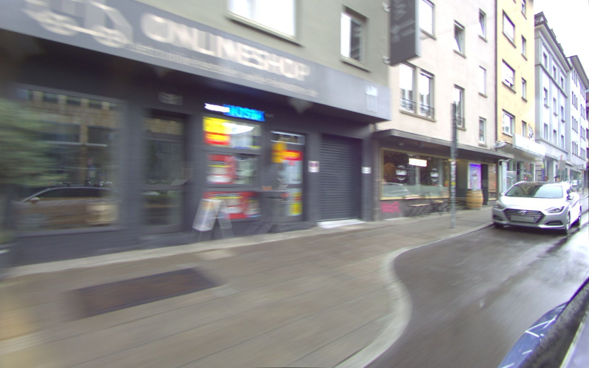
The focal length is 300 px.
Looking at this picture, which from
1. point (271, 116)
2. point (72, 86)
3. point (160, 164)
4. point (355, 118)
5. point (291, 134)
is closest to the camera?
point (72, 86)

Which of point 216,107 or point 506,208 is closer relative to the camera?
point 216,107

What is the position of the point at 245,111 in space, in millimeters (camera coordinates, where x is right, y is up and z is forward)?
(-1070, 1587, 7237)

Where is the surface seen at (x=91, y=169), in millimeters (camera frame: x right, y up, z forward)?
(-5247, 282, 8030)

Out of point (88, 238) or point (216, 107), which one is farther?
point (216, 107)

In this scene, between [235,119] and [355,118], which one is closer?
[235,119]

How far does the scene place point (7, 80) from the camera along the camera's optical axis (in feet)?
15.6

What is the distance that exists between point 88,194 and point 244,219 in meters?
3.39

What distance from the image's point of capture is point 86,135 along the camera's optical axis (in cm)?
804

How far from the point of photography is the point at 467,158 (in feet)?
47.8

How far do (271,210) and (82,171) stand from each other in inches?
201

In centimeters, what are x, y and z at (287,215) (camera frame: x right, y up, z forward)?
(-10, -102, 934)

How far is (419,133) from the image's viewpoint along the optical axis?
34.9 feet

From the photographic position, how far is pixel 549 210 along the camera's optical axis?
27.6 ft

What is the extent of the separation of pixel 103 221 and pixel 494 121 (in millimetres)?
19016

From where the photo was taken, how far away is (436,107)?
13079 millimetres

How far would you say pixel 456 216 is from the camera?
432 inches

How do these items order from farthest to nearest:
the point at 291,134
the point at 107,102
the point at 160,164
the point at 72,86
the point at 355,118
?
the point at 355,118
the point at 160,164
the point at 291,134
the point at 107,102
the point at 72,86

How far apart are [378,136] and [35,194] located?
30.3 feet

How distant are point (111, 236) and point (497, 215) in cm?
1047

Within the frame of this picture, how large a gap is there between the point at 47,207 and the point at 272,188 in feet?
15.3

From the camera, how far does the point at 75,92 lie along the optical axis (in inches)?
208

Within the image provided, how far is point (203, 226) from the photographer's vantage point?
646cm
